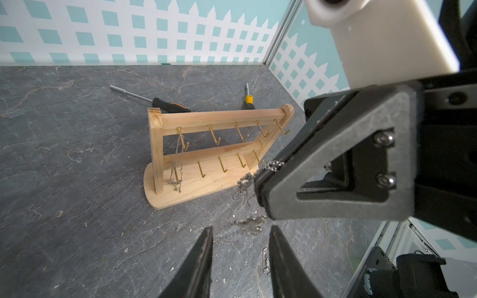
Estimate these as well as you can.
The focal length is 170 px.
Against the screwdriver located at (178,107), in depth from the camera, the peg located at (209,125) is closer.
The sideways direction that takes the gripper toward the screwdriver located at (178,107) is left.
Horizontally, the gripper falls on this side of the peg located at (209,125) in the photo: right
